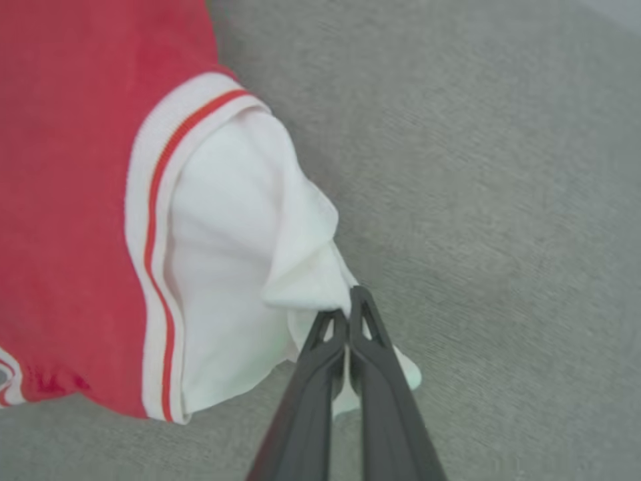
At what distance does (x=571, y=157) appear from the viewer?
19.4 cm

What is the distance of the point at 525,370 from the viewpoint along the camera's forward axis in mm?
170

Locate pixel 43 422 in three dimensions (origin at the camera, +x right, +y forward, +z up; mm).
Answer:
(-137, 166, -90)

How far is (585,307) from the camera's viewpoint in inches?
7.00

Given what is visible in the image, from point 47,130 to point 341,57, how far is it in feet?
0.511

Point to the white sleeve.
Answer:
[226, 267]

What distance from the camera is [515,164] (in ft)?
0.619

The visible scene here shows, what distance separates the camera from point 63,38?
16.5 centimetres

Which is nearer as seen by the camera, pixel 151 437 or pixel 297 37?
pixel 151 437

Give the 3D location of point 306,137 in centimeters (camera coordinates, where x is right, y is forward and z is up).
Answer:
(-0.8, 18.1, 5.6)

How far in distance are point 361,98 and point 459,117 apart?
0.194 feet

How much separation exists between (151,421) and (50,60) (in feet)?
0.602

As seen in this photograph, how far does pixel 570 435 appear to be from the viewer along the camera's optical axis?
16.7 centimetres

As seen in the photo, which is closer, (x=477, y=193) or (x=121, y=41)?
(x=121, y=41)

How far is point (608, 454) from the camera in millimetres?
167

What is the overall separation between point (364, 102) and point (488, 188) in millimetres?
86

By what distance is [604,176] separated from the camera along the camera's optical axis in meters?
0.194
